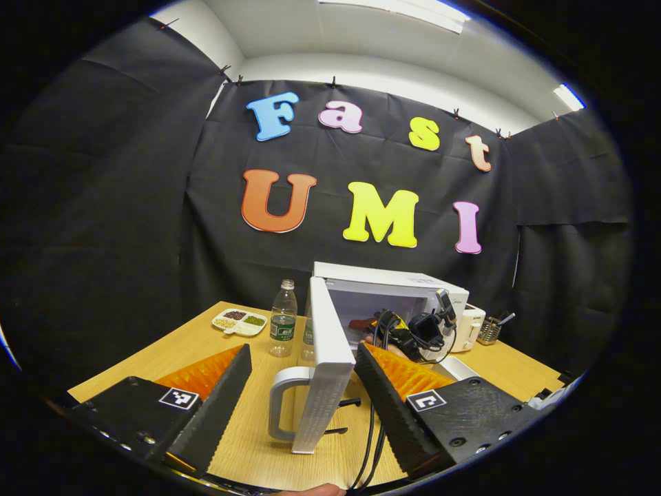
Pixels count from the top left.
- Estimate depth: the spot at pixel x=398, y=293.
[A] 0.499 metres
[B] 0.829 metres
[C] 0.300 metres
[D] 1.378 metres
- [A] 0.499 metres
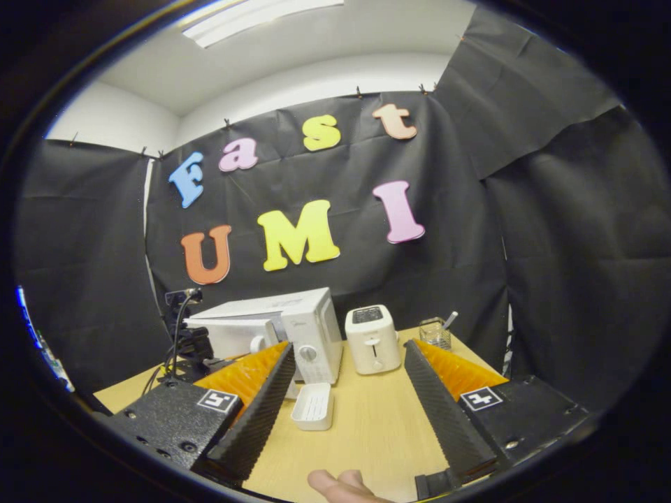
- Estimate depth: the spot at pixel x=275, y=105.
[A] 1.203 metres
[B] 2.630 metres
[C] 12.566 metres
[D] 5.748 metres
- [A] 1.203 metres
